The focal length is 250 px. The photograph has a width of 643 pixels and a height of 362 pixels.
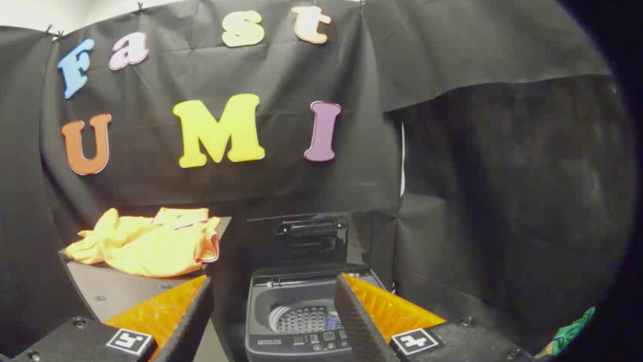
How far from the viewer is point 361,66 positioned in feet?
3.285

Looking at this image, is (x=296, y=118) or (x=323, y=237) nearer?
(x=323, y=237)

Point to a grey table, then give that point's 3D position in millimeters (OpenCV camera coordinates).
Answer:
(119,291), at (-399, 267, 319)

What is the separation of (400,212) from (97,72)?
5.231ft

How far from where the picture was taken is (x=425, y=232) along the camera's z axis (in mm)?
941

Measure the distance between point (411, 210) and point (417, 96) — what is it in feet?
1.747

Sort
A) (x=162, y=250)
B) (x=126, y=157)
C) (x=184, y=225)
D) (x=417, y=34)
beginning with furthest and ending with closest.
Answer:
1. (x=126, y=157)
2. (x=417, y=34)
3. (x=184, y=225)
4. (x=162, y=250)

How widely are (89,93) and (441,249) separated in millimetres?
1726

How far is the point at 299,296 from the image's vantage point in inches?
24.22

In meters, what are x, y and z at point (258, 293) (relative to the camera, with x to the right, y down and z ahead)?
(-0.159, 0.355, 0.586)

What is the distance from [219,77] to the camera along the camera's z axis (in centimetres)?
84.6

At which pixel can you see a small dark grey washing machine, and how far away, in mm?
(302, 356), 390 mm

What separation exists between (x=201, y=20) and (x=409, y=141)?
43.96 inches

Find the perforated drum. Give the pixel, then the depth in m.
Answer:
(302, 318), 0.517 m

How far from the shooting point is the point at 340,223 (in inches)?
26.84

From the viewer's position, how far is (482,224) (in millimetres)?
697

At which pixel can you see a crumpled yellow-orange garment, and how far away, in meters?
[146,242], 0.421 meters

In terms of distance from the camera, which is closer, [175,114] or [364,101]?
[175,114]

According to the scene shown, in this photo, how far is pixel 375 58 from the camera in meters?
0.979

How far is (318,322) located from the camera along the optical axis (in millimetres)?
507

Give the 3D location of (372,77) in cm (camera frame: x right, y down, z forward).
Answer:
(24.7, -53.2, 100.1)
